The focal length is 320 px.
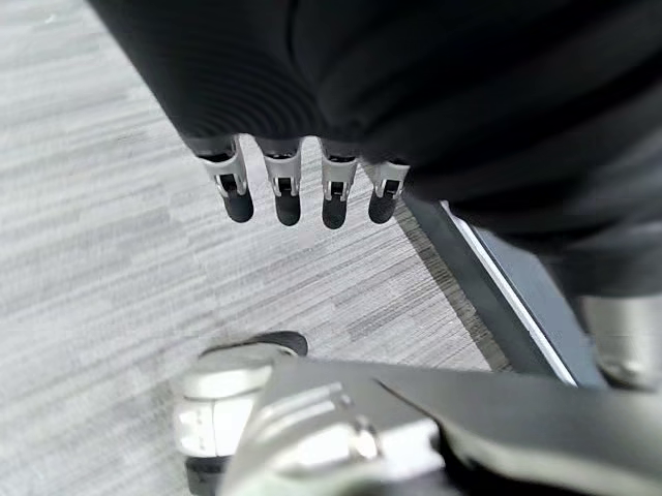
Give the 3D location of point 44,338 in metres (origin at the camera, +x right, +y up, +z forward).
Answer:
(-0.473, -0.116, 0.524)

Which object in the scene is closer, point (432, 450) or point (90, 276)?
point (432, 450)

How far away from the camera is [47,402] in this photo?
19.64 inches

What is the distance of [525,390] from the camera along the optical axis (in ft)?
0.41

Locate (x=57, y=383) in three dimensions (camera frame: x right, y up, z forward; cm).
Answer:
(-44.0, -18.4, 50.8)

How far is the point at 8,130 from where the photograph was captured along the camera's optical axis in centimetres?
63.6

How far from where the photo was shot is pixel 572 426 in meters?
0.14

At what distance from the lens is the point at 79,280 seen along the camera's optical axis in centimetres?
55.8

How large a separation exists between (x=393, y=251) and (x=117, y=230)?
1.742 feet

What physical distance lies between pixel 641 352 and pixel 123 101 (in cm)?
89.5

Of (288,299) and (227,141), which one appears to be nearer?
(227,141)

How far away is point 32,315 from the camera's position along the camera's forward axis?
531mm

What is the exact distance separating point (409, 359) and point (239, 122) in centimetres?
60.0

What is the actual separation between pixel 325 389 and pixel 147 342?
1.667 feet

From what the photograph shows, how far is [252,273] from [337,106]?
1.881 ft

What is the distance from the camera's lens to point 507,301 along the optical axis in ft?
2.18

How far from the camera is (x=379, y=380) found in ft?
0.49

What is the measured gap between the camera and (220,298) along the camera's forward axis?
1.935 ft

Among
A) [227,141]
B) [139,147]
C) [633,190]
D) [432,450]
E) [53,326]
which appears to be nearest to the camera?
[633,190]

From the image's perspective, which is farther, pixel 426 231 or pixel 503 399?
pixel 426 231

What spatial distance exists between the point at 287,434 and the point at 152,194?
0.64 m

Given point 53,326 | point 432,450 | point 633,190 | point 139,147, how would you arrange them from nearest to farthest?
point 633,190, point 432,450, point 53,326, point 139,147

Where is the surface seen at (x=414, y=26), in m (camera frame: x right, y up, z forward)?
(0.012, 0.039, 0.052)
